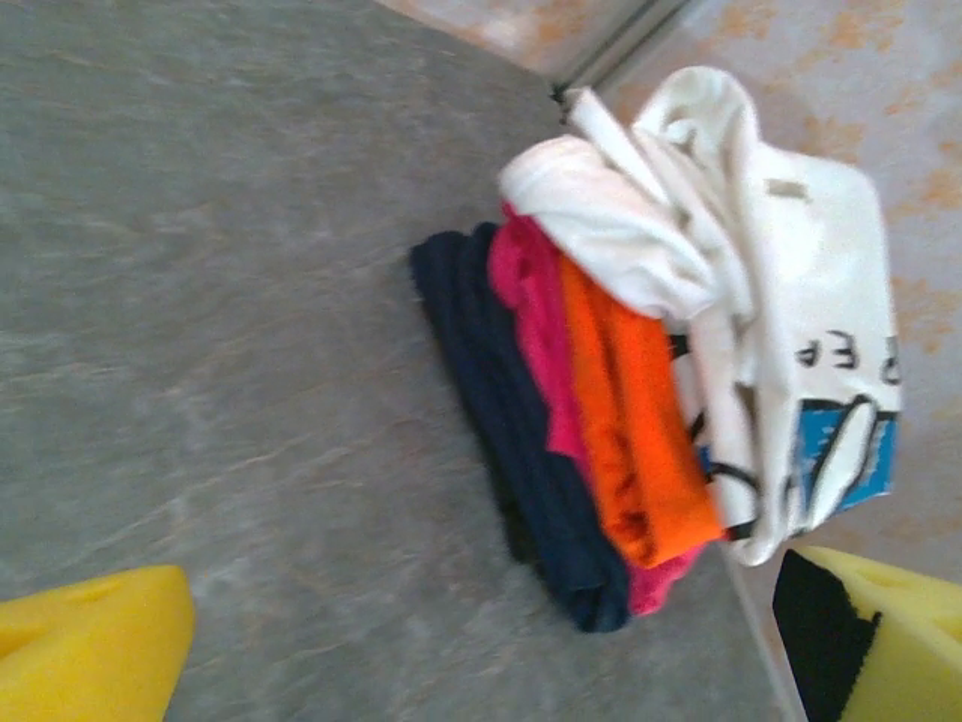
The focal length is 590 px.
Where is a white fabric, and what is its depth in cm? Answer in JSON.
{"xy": [729, 236], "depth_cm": 26.8}
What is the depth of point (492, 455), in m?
0.33
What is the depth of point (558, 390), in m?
0.29
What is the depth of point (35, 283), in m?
0.22
